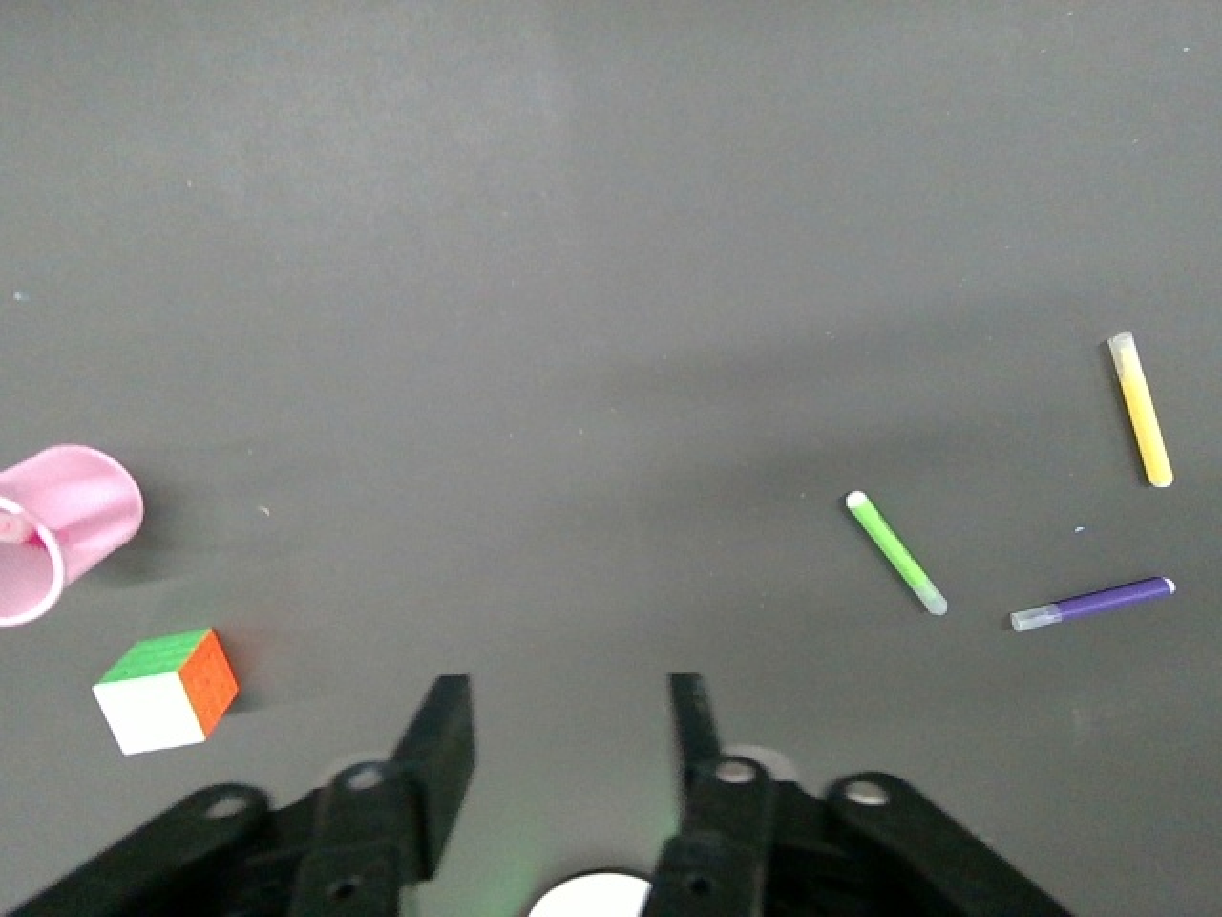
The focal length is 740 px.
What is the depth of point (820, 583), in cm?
59.1
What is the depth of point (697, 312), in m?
0.513
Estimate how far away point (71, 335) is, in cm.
49.2
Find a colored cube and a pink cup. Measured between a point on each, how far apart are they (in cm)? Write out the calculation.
Colored cube: at (165, 688), depth ≈ 52.0 cm
Pink cup: at (63, 528), depth ≈ 45.1 cm
Gap across the image ≈ 12.1 cm
Depth gap = 52.0 - 45.1 = 6.9 cm
Total distance = √(gap across the image² + depth gap²) = √(12.1² + 6.9²) = 13.9 cm
